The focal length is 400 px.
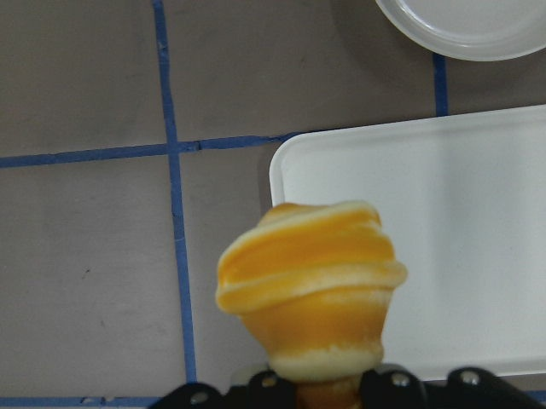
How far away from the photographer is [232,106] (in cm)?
36.4

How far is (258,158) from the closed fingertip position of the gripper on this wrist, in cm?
22.9

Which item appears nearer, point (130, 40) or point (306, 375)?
point (306, 375)

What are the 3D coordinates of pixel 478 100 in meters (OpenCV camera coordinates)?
(0.175, -0.089, 0.341)

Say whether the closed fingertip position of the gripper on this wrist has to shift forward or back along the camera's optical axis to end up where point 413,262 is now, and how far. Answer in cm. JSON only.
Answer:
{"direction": "forward", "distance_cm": 19.3}

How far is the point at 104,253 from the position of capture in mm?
385

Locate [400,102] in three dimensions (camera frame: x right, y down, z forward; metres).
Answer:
(0.110, -0.089, 0.348)

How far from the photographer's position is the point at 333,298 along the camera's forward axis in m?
0.107

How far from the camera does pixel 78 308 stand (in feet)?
1.282

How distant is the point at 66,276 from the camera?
15.36 inches

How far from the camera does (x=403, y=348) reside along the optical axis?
1.173 feet

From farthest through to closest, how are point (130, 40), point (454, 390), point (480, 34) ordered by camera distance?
1. point (130, 40)
2. point (480, 34)
3. point (454, 390)

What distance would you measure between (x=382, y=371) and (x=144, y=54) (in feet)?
1.158

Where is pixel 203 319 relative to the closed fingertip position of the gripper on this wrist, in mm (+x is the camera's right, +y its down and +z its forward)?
(-80, 52, 218)

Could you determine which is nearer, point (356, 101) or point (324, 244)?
point (324, 244)

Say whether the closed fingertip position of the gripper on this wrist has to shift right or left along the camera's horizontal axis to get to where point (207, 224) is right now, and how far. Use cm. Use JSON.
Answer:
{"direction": "left", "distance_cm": 7.5}

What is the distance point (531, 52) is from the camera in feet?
1.026

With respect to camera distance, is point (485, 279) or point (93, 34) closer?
point (485, 279)

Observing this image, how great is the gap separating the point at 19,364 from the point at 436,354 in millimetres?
409

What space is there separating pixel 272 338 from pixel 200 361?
0.300m

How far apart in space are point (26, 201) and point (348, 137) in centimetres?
31.7

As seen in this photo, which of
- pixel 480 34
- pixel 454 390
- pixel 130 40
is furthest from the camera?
pixel 130 40

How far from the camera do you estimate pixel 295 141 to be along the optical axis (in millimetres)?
356

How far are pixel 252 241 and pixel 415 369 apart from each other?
1.003 ft

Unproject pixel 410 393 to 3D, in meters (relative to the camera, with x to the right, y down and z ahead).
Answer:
(0.036, 0.050, 0.105)

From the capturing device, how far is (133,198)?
1.242 feet

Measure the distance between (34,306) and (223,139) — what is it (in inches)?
9.99
